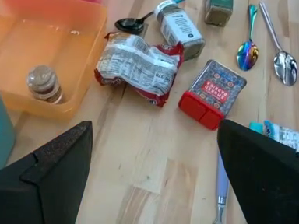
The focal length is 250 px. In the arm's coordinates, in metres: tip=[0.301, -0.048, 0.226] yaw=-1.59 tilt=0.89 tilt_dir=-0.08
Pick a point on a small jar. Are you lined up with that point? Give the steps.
Small jar: at (43, 84)
Spot straight below the gripper: (127, 200)
Gap right in the image ~ -0.116 m
Gap up in the image ~ 0.135 m
Image right, in the arm's axes = (cos(yaw), sin(yaw)) = (cos(-1.59), sin(-1.59)) = (-0.019, -1.000)
Image up, in the arm's axes = (-sin(yaw), cos(yaw)) = (1.000, -0.019)
Move = gap right * image right + gap up * image up = -0.116 * (-0.019, -1.000) + 0.135 * (1.000, -0.019) = (0.137, 0.113) m
Target = tip + move = (0.301, -0.048) + (0.137, 0.113) = (0.438, 0.065) m
Distance to move = sqrt(0.137**2 + 0.113**2) = 0.178 m
Lined up (within 0.02 m)? 0.178 >= 0.02, so no
